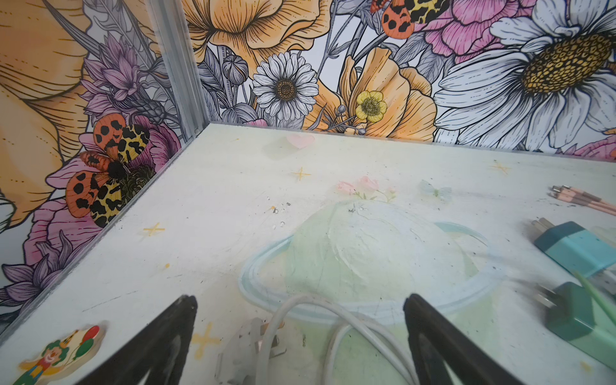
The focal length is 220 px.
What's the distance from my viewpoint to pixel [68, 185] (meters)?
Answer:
around 0.253 m
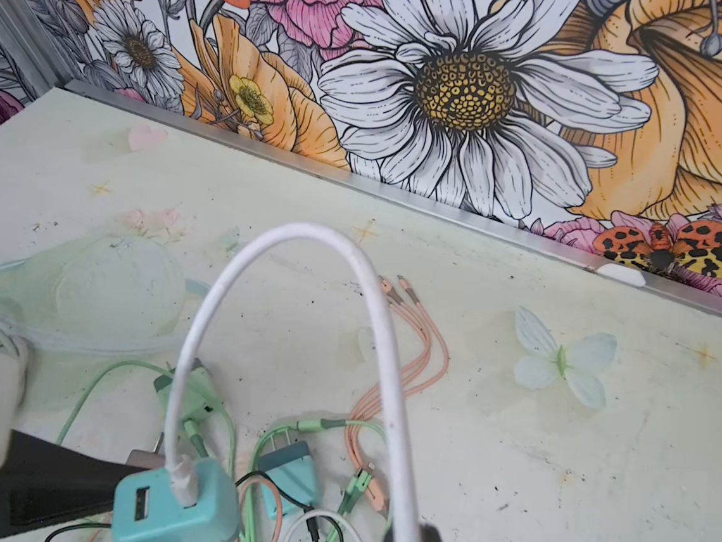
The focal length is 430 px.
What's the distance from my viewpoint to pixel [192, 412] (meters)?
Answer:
around 0.373 m
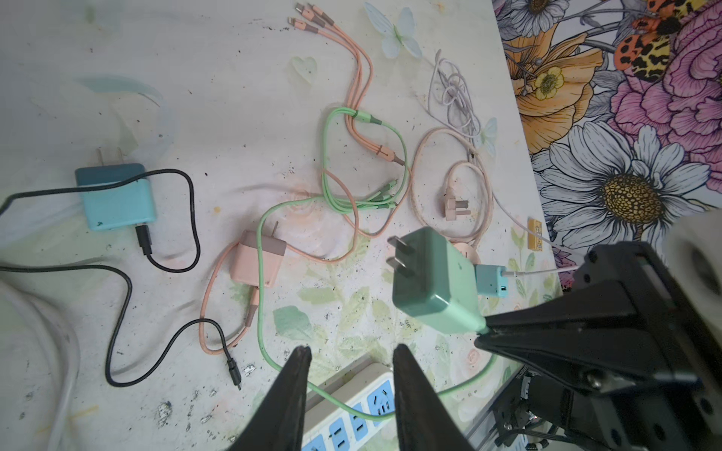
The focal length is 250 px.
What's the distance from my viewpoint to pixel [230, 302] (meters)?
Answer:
around 0.249 m
